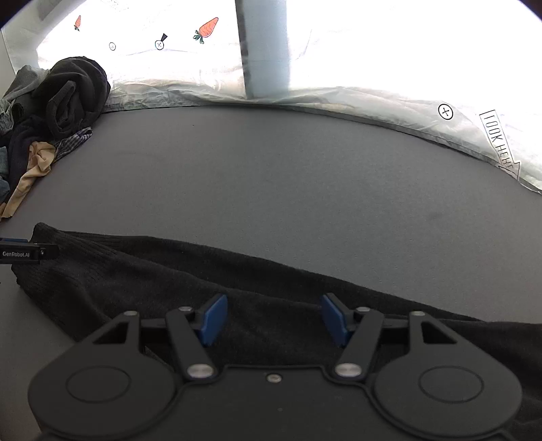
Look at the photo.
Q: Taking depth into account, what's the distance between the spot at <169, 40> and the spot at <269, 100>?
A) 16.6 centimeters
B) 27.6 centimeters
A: B) 27.6 centimeters
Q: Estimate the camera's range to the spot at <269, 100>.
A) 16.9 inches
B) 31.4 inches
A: A) 16.9 inches
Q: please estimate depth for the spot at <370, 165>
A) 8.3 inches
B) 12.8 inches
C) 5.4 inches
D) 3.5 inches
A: B) 12.8 inches
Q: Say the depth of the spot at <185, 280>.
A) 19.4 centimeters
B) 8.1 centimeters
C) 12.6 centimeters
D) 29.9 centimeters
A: A) 19.4 centimeters
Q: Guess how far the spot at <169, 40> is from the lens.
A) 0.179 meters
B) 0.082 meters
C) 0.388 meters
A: C) 0.388 meters
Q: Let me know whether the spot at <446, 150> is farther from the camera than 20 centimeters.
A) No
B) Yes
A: B) Yes
